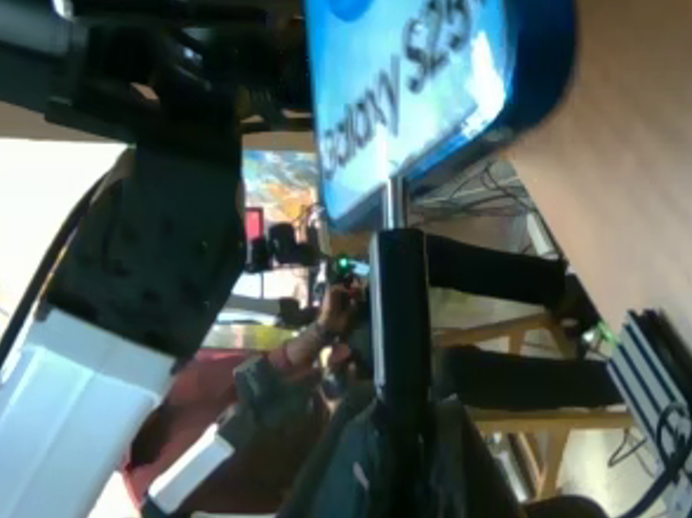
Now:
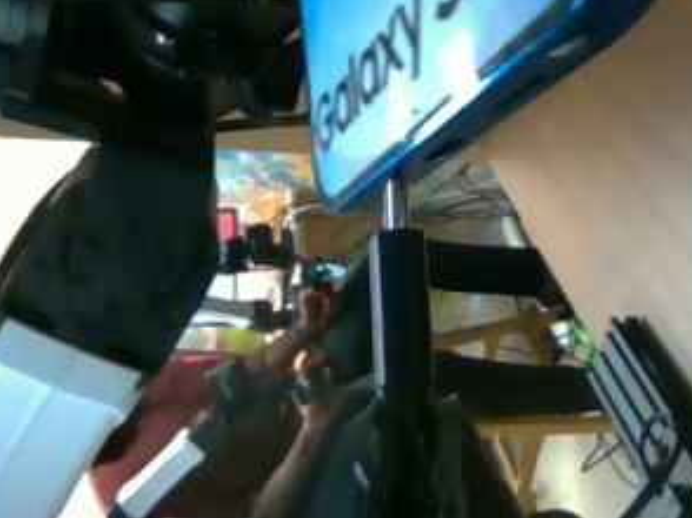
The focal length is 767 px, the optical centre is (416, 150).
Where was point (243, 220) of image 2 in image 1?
[269, 219]
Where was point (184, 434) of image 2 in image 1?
[214, 429]
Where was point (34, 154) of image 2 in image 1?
[68, 156]
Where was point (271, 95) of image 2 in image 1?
[292, 99]
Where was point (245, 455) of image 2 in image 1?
[275, 449]
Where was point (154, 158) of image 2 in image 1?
[185, 160]
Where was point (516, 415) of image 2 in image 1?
[540, 410]
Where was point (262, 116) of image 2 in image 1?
[282, 123]
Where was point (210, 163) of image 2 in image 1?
[238, 164]
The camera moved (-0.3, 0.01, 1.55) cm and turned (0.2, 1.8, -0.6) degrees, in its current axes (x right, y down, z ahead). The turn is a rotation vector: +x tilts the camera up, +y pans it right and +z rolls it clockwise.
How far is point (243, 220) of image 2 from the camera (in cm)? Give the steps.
Same point in image 1: (269, 219)
Lens distortion: small
With the camera's turn undone = (269, 219) rotated by (-0.2, -1.8, 0.6) degrees = (243, 220)
Shift in x = 243 − 243 = 0 px, too small to triangulate
Depth ≈ 243.6 cm
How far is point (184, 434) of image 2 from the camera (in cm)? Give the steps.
Same point in image 1: (214, 429)
Lens distortion: small
With the camera's turn undone = (214, 429) rotated by (-0.2, -1.8, 0.6) degrees = (185, 432)
Shift in y = 432 − 434 = -2 px, too small to triangulate
Depth ≈ 140.7 cm
